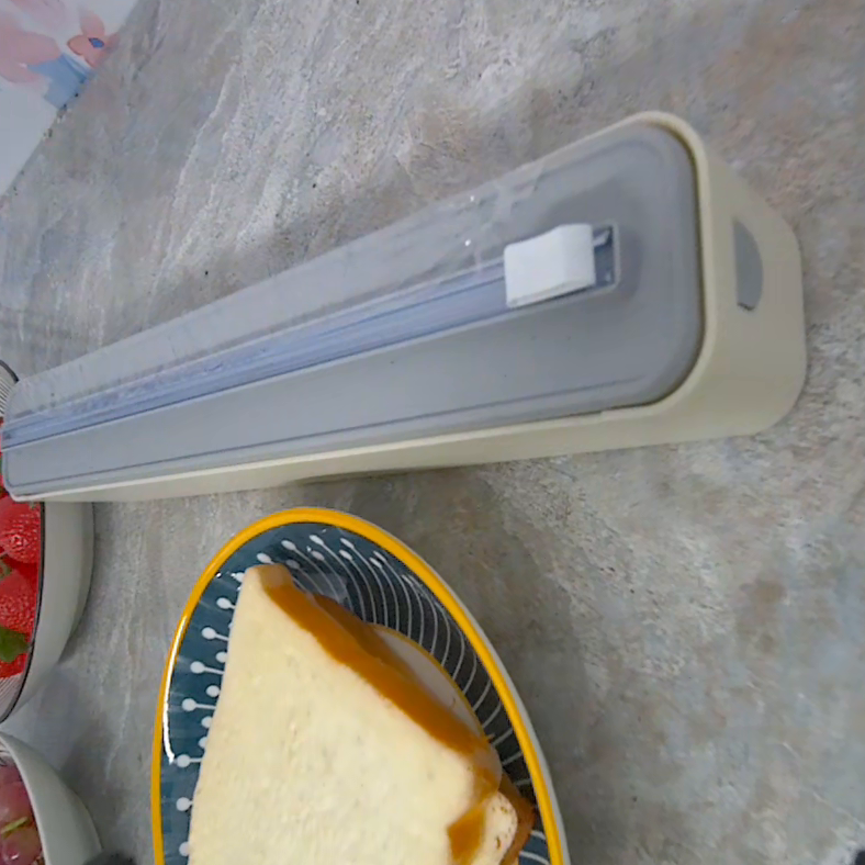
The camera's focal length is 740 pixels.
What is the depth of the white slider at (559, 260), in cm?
15.7
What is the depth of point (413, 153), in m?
0.270
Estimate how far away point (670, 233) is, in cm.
13.4
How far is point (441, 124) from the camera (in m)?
0.261
